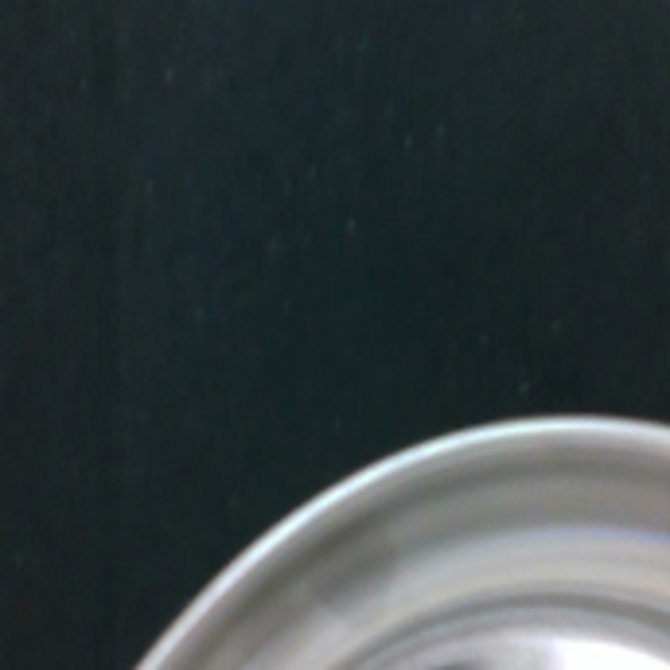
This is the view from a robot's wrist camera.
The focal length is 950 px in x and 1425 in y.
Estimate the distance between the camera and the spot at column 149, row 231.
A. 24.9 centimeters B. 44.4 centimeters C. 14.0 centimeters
C.

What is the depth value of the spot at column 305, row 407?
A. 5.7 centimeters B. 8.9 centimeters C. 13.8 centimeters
C.

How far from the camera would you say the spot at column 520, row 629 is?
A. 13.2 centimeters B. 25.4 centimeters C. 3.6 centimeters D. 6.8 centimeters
A.

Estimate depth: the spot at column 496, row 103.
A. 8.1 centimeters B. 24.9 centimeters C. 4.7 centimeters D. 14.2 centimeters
D.

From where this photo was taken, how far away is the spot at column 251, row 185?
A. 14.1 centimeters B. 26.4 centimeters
A.

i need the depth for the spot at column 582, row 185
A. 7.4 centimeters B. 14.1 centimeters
B.

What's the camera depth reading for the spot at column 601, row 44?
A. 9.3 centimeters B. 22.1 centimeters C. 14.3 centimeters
C.

